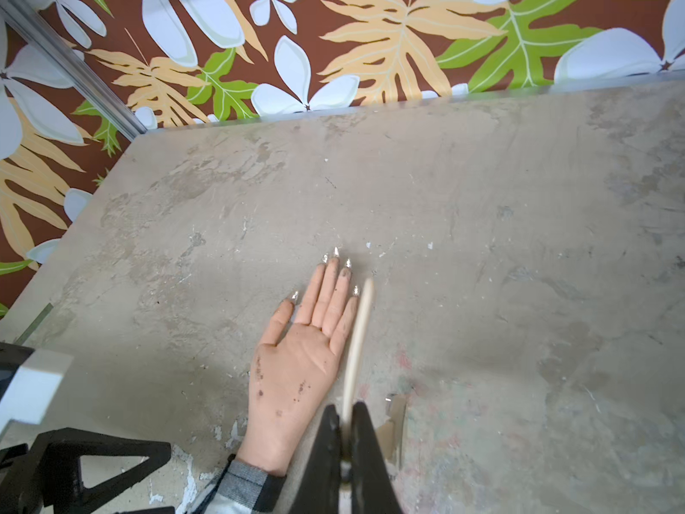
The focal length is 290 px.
What's the depth to pixel (283, 222)? Answer: I'd estimate 40.8 cm.
If you measured from the camera, how much farther would pixel (217, 272) be than pixel (593, 488)? Answer: By about 19.7 cm.
For this image, is pixel (234, 285) less than 20 cm away from the camera? Write 1 for yes and 0 for no. Answer: 0
Using depth, how far is pixel (283, 222) from pixel (593, 488)? Answer: I'd say 38.5 cm.
What's the range from the camera to pixel (675, 274)? Answer: Maybe 24.6 cm.
